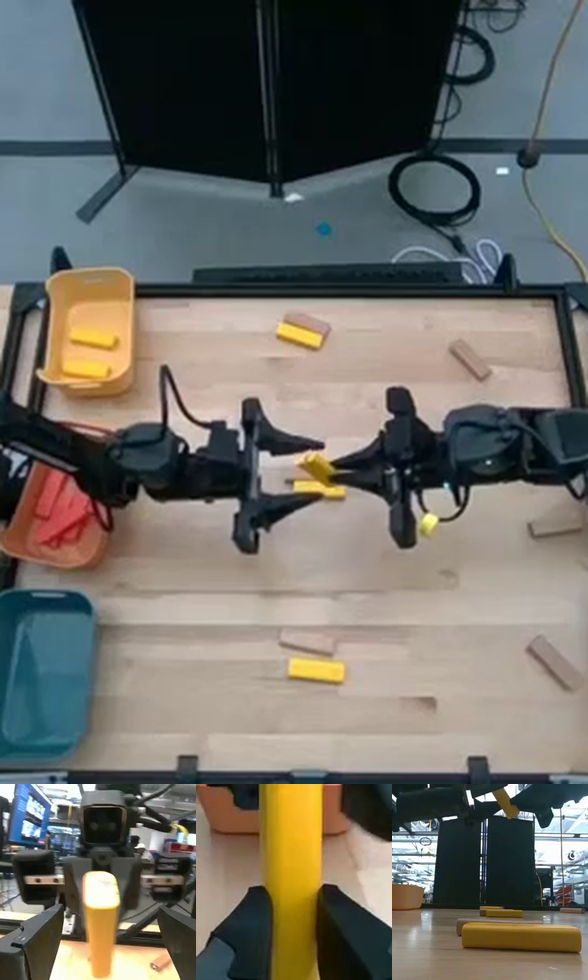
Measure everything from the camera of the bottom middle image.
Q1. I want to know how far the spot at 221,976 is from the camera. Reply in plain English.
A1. From where the picture was taken, the spot at 221,976 is about 6.2 centimetres away.

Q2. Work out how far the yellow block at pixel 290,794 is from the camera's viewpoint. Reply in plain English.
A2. Looking through the camera, the yellow block at pixel 290,794 is about 9.9 centimetres away.

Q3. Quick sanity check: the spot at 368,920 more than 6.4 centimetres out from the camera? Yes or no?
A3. yes

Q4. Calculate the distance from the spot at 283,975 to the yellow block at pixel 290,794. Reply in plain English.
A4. The actual distance between the spot at 283,975 and the yellow block at pixel 290,794 is close to 4.5 centimetres.

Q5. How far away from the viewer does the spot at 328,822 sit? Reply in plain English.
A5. From the lens, the spot at 328,822 is about 46.1 centimetres away.

